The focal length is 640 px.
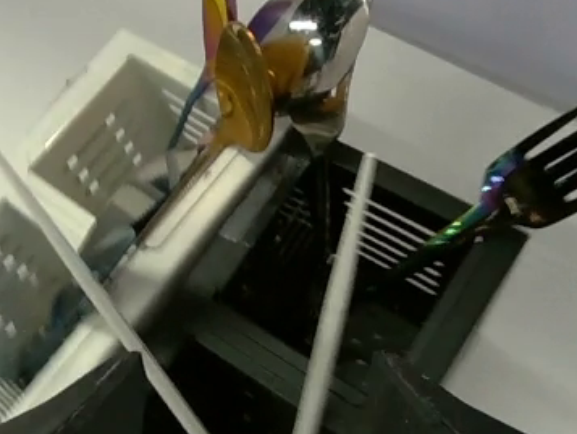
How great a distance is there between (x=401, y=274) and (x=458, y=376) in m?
0.112

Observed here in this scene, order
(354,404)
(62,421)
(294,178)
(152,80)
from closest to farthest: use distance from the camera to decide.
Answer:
(62,421) < (354,404) < (294,178) < (152,80)

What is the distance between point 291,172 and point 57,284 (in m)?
0.153

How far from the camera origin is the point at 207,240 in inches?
10.29

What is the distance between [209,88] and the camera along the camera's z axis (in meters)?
0.286

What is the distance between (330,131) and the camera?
0.260m

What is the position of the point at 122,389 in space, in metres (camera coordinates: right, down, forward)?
(-0.034, 0.035, 0.125)

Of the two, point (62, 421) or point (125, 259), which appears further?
point (125, 259)

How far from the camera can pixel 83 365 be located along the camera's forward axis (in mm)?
242

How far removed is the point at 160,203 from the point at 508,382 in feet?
0.691

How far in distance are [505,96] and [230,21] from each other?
24.2cm

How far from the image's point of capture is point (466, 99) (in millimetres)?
428

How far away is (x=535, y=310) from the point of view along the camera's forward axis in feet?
1.179

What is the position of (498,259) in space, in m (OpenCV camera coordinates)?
(0.078, 0.016, 0.241)

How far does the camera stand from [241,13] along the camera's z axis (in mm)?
483

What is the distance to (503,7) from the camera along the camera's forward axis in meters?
0.399

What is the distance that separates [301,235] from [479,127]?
184mm

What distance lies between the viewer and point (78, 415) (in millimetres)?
98

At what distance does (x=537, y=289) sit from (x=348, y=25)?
20.4cm

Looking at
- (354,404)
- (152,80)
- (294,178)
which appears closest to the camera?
(354,404)

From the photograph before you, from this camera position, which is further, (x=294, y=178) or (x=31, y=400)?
(x=294, y=178)

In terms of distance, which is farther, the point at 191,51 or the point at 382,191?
the point at 191,51

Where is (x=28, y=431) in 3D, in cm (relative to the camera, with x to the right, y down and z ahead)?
(-3.9, 3.2, 9.1)
